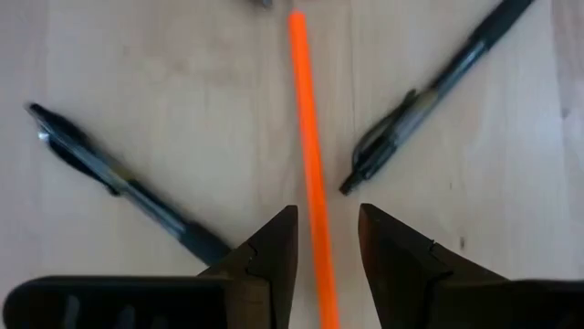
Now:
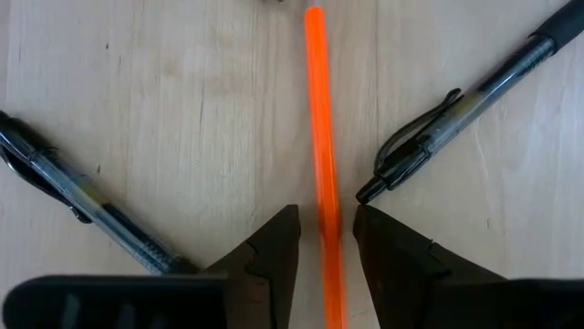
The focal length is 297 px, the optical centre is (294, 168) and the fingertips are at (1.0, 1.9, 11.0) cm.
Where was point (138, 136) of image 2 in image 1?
[156, 126]
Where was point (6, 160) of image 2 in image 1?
[49, 146]
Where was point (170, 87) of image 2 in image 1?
[179, 83]
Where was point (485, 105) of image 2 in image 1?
[437, 101]
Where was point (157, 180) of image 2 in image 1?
[173, 162]
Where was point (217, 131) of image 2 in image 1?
[221, 121]
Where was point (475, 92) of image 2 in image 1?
[429, 90]
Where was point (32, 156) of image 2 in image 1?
[71, 143]
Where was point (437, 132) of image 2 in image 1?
[400, 127]
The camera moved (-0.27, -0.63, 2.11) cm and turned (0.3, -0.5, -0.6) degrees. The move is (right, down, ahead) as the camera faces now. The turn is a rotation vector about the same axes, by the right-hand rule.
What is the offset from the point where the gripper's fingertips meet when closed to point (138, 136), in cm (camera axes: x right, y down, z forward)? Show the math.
Match in image 1: (156, 126)
Lens distortion: small
Without the rotation = (156, 126) rotated by (-0.3, 0.5, 0.6) degrees = (160, 126)
Shift in x = 160 - 138 = 22 px
Pixels from centre = 160 - 294 = -134 px
Depth = (focal length * move right - pixels from centre * move ahead) / shift = (297 * (-0.27) - (-134) * 2.11) / 22 = (-80.19 - (-282.74)) / 22 = 202.55 / 22 = 9.2 cm
Right of the camera = (x - centre x) * depth / focal length = (138 - 294) * 9.2 / 297 = -4.8 cm
Down from the camera = (y - centre y) * depth / focal length = (136 - 168) * 9.2 / 297 = -1.0 cm
From the fingertips = (right, down, depth) - fingertips = (-4.8, -1.0, 9.2) - (1.0, 1.9, 11.0) = (-5.8, -2.9, -1.8) cm
Would the fingertips close on that exact spot? no
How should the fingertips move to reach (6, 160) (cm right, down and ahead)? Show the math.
Match in image 1: (49, 146)
Lens distortion: small
Without the rotation = (49, 146) rotated by (-0.3, 0.5, 0.6) degrees = (54, 145)
Shift in x = 54 - 6 = 48 px
Pixels from centre = 54 - 294 = -240 px
Depth = (focal length * move right - pixels from centre * move ahead) / shift = (297 * (-0.27) - (-240) * 2.11) / 48 = (-80.19 - (-506.4)) / 48 = 426.21 / 48 = 8.9 cm
Right of the camera = (x - centre x) * depth / focal length = (6 - 294) * 8.9 / 297 = -8.6 cm
Down from the camera = (y - centre y) * depth / focal length = (160 - 168) * 8.9 / 297 = -0.2 cm
From the fingertips = (right, down, depth) - fingertips = (-8.6, -0.2, 8.9) - (1.0, 1.9, 11.0) = (-9.6, -2.1, -2.1) cm
Would the fingertips close on that exact spot? no
